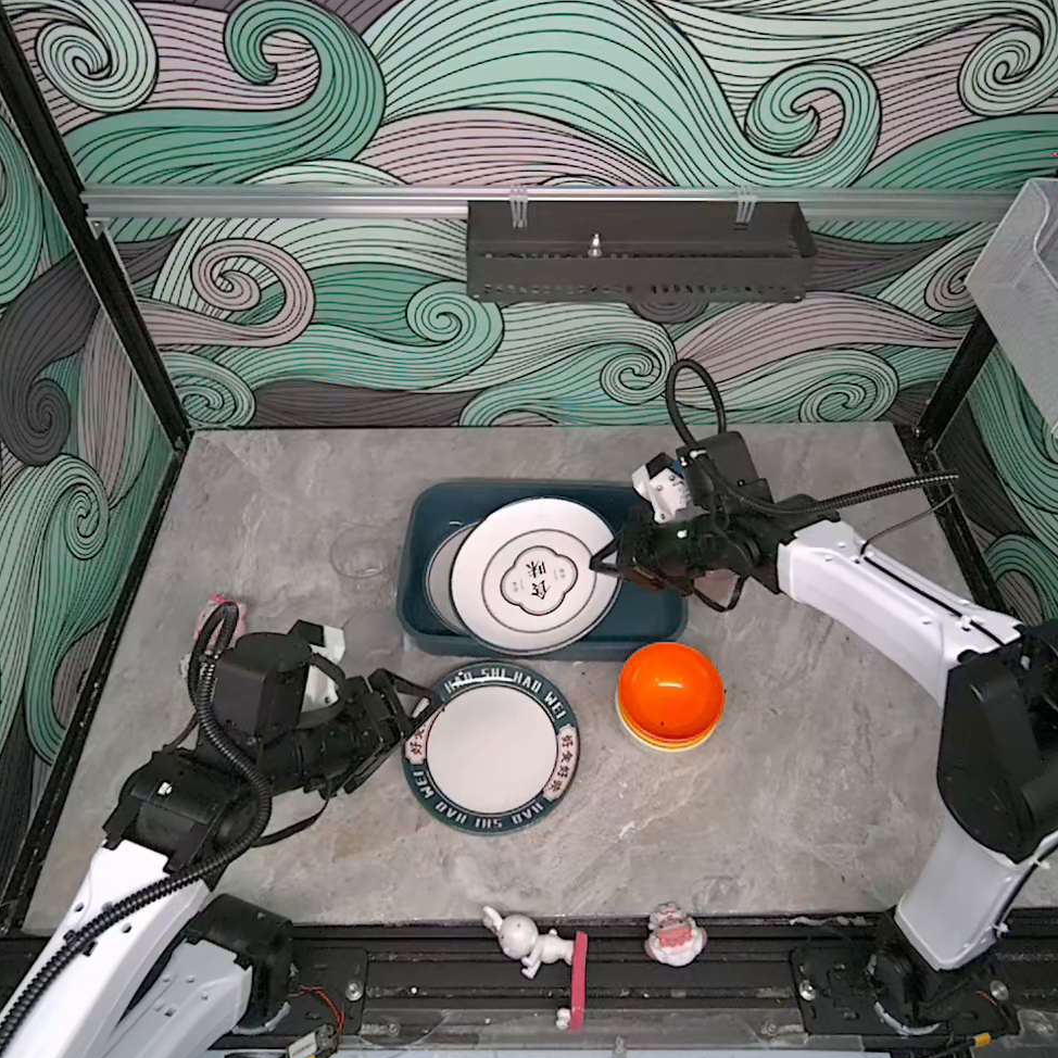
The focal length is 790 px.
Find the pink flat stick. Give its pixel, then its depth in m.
(580, 941), 0.743 m
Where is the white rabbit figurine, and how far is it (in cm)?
(519, 936), 75.2 cm
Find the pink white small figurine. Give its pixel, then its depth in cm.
(675, 937), 74.7 cm
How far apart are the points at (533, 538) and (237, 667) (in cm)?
43.0
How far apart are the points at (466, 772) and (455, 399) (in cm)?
58.7
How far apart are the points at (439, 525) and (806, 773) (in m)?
0.555
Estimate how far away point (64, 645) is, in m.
0.978
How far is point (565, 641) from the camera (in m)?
0.821
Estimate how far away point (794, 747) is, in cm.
91.8
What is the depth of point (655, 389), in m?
1.245
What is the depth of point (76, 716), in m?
0.988
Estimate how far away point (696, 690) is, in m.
0.861
